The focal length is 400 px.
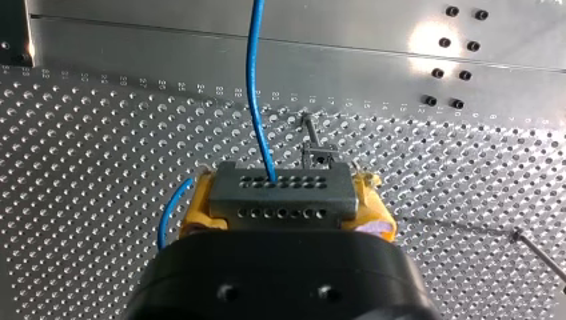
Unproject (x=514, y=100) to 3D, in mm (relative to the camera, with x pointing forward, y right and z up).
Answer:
(436, 253, 70)

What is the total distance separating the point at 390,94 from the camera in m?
0.432

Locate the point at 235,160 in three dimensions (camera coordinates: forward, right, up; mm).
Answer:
(457, -53, 5)

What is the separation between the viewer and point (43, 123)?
43.7 centimetres

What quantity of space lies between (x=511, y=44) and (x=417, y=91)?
104 mm

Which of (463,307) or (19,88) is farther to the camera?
(463,307)

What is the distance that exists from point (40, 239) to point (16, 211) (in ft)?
0.144

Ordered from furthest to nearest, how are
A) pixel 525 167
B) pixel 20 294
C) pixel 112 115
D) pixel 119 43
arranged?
pixel 20 294 → pixel 525 167 → pixel 112 115 → pixel 119 43

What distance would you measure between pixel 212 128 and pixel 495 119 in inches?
12.33

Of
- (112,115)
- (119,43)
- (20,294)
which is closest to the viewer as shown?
(119,43)

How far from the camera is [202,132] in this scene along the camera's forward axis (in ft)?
1.461

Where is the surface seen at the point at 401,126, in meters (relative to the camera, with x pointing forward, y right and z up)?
(0.445, 0.133, 0.043)

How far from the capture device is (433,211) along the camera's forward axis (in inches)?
19.09

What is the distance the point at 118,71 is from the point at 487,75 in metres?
0.389

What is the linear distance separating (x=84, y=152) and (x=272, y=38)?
246 millimetres

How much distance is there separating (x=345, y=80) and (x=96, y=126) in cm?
27.5

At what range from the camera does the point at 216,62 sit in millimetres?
417

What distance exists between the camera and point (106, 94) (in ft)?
1.401

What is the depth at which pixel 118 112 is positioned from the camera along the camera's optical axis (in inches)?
17.15

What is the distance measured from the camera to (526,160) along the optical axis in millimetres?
463

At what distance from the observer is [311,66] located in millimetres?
419

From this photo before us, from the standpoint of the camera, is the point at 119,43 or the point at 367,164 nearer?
the point at 119,43
